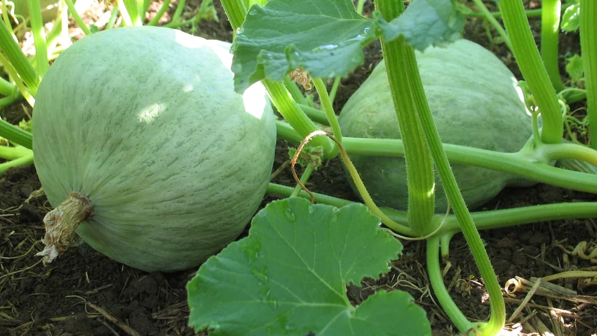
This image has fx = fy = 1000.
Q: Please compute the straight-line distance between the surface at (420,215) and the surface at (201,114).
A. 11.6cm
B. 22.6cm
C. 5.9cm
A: B
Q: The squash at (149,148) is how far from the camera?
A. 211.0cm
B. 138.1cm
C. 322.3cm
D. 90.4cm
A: D
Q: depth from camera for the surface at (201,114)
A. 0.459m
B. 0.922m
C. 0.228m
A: B
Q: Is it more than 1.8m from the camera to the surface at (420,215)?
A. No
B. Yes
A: A
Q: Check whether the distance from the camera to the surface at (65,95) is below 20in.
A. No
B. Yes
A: A
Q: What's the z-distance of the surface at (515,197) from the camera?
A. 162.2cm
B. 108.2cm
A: B
